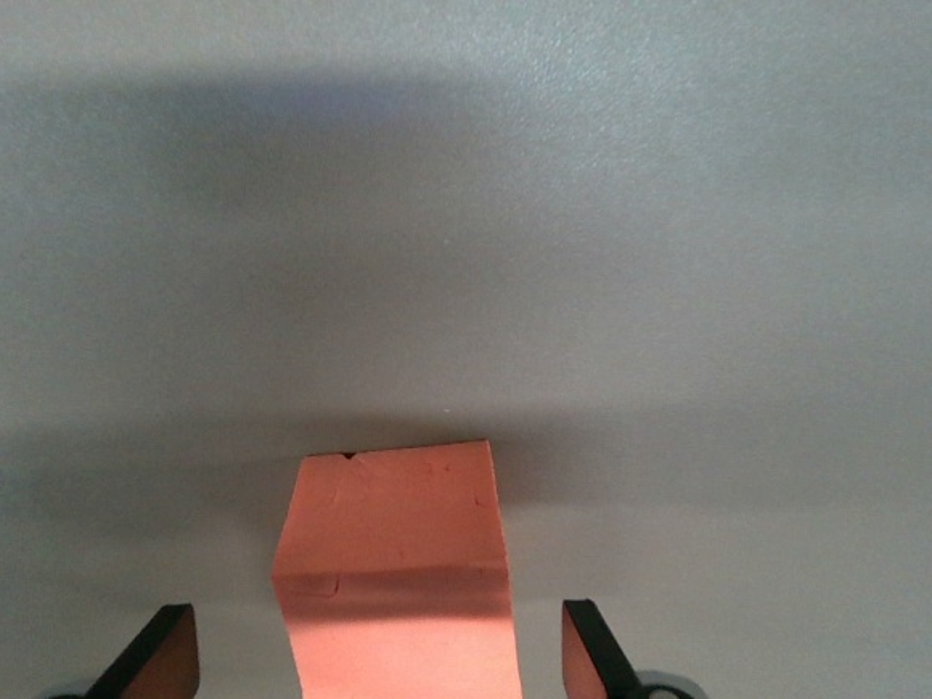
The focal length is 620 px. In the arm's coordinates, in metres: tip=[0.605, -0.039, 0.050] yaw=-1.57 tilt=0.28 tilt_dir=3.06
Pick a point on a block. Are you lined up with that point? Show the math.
Block: at (400, 629)
Spot straight below the gripper: (380, 614)
Offset right in the image ≈ 0.005 m
Offset up in the image ≈ 0.001 m
Image right, in the arm's axes = (cos(yaw), sin(yaw)) = (cos(-1.57), sin(-1.57)) = (0.001, -1.000)
Image up, in the arm's axes = (-sin(yaw), cos(yaw)) = (1.000, 0.001)
Move = offset right · image right + offset up · image up = 0.005 · (0.001, -1.000) + 0.001 · (1.000, 0.001) = (0.001, -0.005) m
New position = tip + move = (0.605, -0.039) + (0.001, -0.005) = (0.606, -0.044) m
Distance to move = √(0.001² + (-0.005)²) = 0.005 m
Lined up (within 0.02 m)? 0.005 < 0.02, so yes
